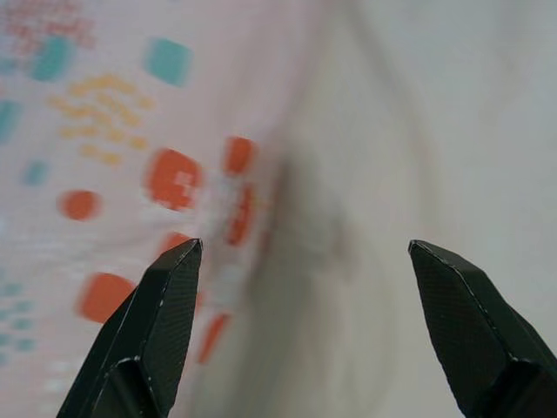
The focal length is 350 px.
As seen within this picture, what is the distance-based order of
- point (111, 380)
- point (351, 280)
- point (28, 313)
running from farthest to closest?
point (351, 280) → point (28, 313) → point (111, 380)

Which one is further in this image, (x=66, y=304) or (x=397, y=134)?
(x=397, y=134)

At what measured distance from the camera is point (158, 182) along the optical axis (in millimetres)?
229

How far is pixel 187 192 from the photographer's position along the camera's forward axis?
0.240 meters

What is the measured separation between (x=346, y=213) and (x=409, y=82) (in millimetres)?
141

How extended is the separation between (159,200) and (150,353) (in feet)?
0.563

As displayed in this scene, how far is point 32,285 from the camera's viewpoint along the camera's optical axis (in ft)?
0.656

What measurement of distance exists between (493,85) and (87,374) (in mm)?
353

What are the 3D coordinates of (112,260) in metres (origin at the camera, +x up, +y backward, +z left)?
(-0.034, -0.215, 0.102)

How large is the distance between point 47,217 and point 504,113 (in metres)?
0.348

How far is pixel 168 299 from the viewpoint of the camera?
8.1 centimetres

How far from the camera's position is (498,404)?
7.2 centimetres

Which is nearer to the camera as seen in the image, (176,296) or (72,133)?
(176,296)

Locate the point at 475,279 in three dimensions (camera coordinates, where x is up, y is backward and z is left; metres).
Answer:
(-0.018, -0.083, -0.047)

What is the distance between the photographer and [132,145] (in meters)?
0.224

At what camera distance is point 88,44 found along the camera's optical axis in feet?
0.737

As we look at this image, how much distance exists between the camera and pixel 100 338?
0.070m

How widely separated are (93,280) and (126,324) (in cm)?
16.0

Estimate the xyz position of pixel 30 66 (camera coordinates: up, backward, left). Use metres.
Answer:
(0.089, -0.223, 0.159)

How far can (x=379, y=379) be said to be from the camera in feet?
0.794

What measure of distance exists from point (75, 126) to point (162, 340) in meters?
0.191

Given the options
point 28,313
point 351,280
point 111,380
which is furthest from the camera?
point 351,280

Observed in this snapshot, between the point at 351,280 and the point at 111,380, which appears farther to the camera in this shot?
the point at 351,280
